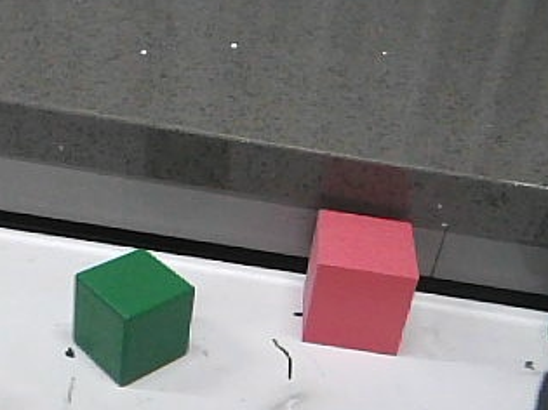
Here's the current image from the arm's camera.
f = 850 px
Would the claim 'the green cube seen at <131, 324> sits to the left of the pink cube seen at <362, 271> from the camera's view' be a mistake?
Options: yes | no
no
Which side of the pink cube seen at <362, 271>, right or left from the camera's view, can a gripper come in from sideways with no risk of bumping the green cube seen at <131, 324>?
Options: right | left
right
